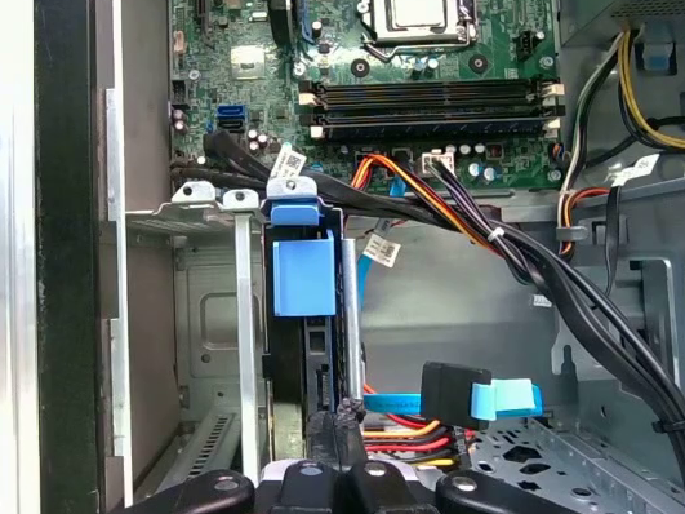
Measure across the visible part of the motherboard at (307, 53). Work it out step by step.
Real size ≈ 24.3 cm
Opposite edges: (172, 53), (555, 53)
Size in pixels = 555 - 172 = 383 px
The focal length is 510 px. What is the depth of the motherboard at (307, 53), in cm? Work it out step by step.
Depth = focal length * real size / size in pixels = 510 * 24.3 / 383 = 32.4 cm
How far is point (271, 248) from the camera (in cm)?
18.0
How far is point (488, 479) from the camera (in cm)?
10.9
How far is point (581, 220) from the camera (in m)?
0.289
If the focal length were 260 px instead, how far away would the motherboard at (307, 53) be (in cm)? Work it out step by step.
Depth = focal length * real size / size in pixels = 260 * 24.3 / 383 = 16.5 cm
